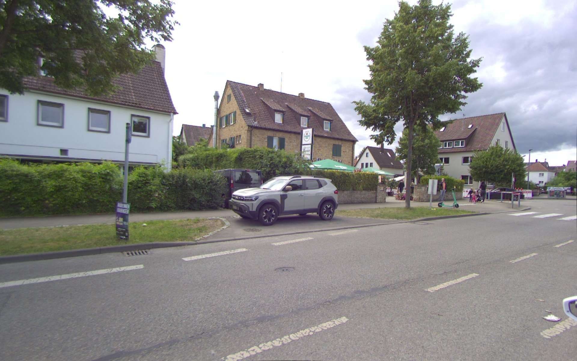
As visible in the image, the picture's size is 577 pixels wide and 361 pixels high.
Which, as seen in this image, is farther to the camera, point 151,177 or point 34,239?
point 151,177

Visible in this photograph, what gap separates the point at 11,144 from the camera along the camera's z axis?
665 inches

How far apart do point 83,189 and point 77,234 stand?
14.4 ft

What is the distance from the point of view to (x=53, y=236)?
680 centimetres

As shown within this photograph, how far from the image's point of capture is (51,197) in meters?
10.4

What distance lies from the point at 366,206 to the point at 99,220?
11638 mm

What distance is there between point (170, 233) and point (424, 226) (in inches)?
325

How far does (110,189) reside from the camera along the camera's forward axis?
37.3ft

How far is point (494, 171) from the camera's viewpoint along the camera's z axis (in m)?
41.2

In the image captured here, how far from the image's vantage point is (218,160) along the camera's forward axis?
2080cm

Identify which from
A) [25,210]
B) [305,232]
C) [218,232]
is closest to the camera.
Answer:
[218,232]

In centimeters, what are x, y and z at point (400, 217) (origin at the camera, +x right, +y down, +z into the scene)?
(453, 139, 1220)

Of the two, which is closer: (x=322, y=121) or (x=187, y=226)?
(x=187, y=226)

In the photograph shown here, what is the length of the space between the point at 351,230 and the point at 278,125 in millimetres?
23694

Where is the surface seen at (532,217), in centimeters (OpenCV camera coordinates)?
(1100, 152, 1345)

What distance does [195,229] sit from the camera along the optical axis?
8657 mm

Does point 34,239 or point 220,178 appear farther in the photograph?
point 220,178

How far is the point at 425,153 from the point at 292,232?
152 feet

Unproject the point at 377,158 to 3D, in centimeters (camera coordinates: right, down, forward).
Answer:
(1877, -516, 6437)

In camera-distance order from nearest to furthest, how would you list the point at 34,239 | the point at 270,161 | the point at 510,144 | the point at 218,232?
the point at 34,239
the point at 218,232
the point at 270,161
the point at 510,144

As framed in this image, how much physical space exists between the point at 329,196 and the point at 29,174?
34.5ft

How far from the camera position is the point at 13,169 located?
32.2 ft

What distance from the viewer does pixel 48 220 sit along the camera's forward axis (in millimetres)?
9046
